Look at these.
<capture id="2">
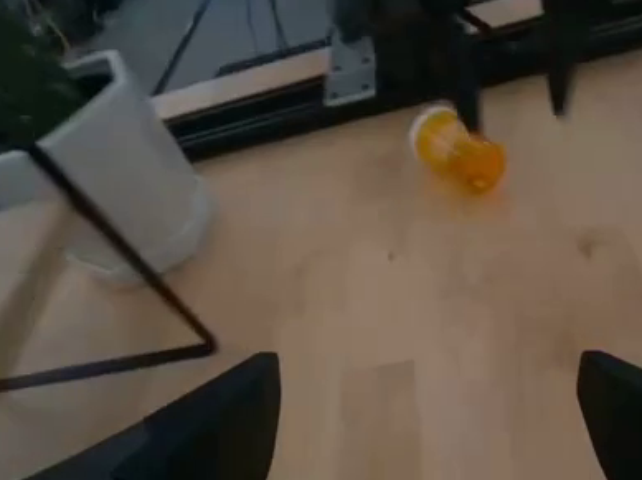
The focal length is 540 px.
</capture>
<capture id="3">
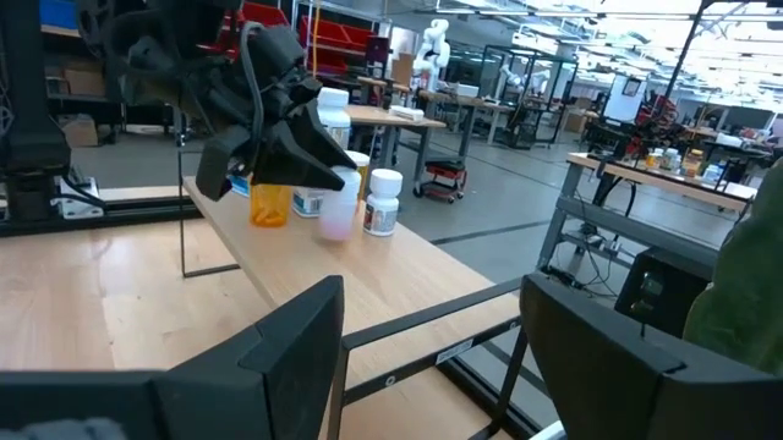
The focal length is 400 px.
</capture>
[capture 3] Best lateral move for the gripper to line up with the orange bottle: left.
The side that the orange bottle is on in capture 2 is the right.
